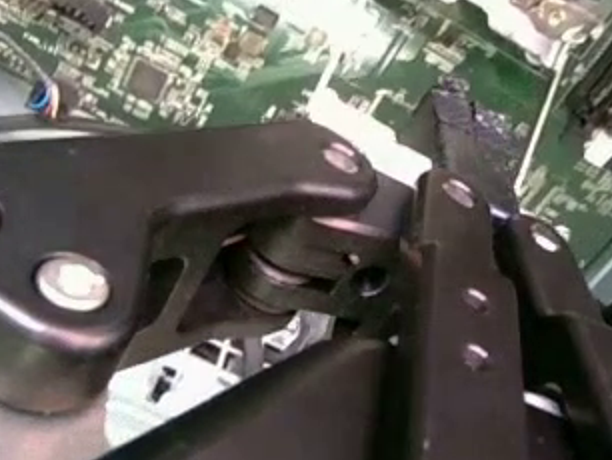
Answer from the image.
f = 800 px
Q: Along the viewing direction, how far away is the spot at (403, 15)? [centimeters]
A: 23.5
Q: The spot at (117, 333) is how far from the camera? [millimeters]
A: 72
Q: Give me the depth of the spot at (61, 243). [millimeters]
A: 76
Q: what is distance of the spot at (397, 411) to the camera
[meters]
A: 0.075
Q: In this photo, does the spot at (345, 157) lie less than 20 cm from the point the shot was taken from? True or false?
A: True
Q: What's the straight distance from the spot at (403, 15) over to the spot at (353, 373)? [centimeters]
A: 17.3
